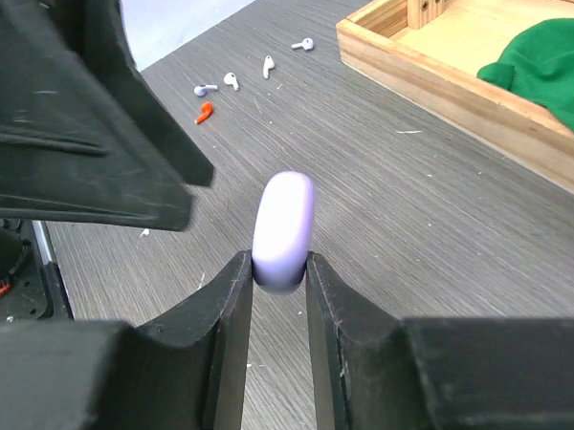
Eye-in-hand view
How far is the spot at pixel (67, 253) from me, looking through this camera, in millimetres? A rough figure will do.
Roughly 409 millimeters.

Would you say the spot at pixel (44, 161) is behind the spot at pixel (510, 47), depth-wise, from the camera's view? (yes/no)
No.

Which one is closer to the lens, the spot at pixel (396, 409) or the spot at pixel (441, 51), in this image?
The spot at pixel (396, 409).

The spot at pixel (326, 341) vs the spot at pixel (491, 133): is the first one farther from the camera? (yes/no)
No.

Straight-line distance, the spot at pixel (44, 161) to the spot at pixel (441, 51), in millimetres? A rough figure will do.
Roughly 441 millimeters.

